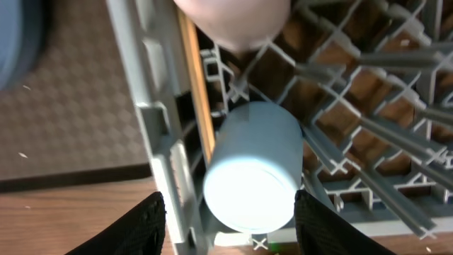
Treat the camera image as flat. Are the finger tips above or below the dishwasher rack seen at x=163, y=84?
below

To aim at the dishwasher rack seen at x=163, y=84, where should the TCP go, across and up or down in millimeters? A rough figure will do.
43 left and 31 up

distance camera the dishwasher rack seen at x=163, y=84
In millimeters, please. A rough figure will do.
160

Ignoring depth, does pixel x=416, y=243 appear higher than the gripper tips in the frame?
no

